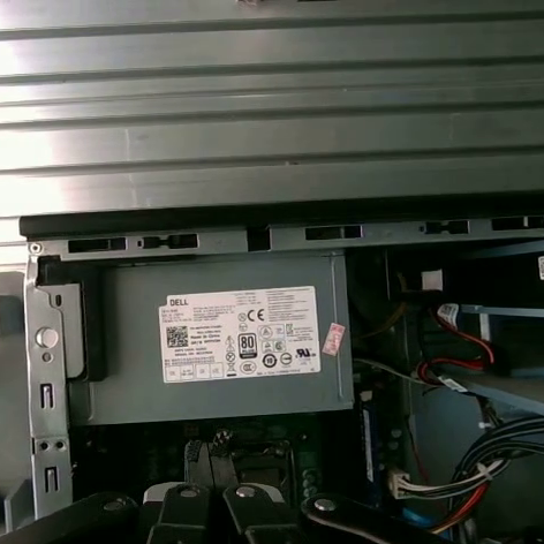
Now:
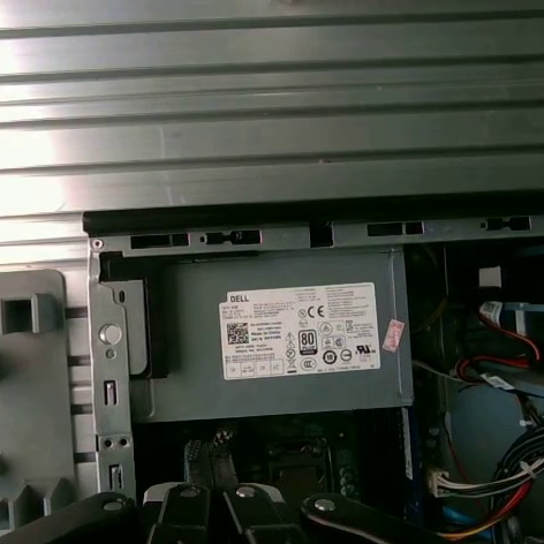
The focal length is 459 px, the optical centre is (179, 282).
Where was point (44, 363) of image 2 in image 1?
[8, 365]
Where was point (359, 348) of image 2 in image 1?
[299, 352]
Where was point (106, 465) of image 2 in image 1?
[42, 467]
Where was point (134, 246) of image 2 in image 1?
[71, 250]
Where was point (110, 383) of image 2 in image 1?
[46, 386]
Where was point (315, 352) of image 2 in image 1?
[255, 355]
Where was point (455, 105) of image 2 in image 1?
[421, 107]
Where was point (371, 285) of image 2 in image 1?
[311, 288]
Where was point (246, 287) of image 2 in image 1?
[185, 291]
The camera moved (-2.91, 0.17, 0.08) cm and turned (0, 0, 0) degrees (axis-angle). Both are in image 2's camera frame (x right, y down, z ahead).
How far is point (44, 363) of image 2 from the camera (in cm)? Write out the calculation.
Same point in image 1: (8, 365)
Lens distortion: small
With the camera's turn undone = (8, 365) rotated by (0, 0, 0) degrees = (8, 365)
Disparity in x = 8 - 44 = -36 px
Pixels from centre = 8 - 179 = -171 px
Depth = (focal length * move right - pixels from centre * move ahead) / disparity = (459 * (-2.91) - (-171) * 0.08) / (-36) = (-1335.69 - (-13.68)) / (-36) = -1322.01 / (-36) = 36.7 cm
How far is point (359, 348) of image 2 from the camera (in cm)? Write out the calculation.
Same point in image 1: (299, 352)
Lens distortion: small
With the camera's turn undone = (299, 352) rotated by (0, 0, 0) degrees = (299, 352)
Disparity in x = 299 - 359 = -60 px
Pixels from centre = 299 - 179 = 120 px
Depth = (focal length * move right - pixels from centre * move ahead) / disparity = (459 * (-2.91) - 120 * 0.08) / (-60) = (-1335.69 - 9.6) / (-60) = -1345.29 / (-60) = 22.4 cm
